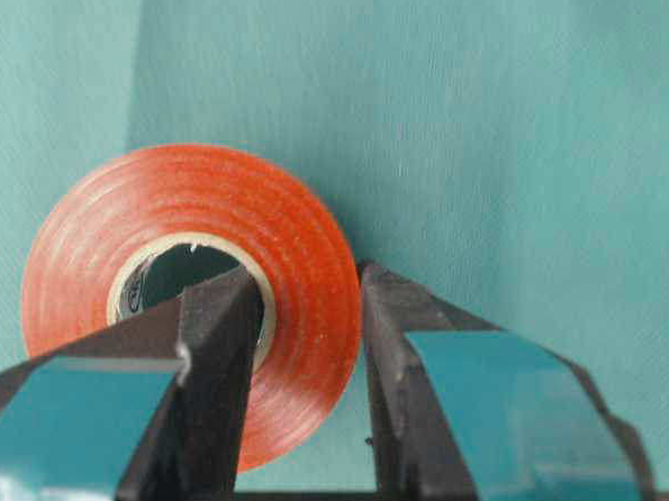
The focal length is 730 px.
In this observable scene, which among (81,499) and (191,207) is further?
(191,207)

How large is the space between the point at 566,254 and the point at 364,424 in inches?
2.74

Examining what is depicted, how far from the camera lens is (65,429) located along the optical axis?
7.8 cm

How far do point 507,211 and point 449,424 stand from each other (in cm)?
12.3

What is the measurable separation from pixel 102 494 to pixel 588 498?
0.05 meters

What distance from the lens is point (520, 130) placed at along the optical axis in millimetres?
194

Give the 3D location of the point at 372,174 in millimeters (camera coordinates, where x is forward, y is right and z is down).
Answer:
(194, 10, -20)

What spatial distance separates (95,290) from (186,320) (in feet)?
0.11

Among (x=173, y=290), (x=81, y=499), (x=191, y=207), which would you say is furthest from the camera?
(x=173, y=290)

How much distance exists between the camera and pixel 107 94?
193 mm

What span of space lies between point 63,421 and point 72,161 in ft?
0.42

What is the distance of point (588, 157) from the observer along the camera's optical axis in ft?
0.64

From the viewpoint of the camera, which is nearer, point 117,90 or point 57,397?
point 57,397

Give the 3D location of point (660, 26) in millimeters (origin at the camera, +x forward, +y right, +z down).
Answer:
(195, 87, -60)

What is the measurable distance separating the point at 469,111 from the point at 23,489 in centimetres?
15.0

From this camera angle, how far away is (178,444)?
85mm

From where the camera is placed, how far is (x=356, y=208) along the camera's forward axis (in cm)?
19.3

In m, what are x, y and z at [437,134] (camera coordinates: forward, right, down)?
(0.194, 0.027, -0.031)

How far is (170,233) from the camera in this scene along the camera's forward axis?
0.14 m

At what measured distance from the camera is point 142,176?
136 mm

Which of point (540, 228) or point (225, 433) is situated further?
point (540, 228)

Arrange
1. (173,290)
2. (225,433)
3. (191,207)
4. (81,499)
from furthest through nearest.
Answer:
(173,290) → (191,207) → (225,433) → (81,499)

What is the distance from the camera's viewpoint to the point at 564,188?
0.19 metres
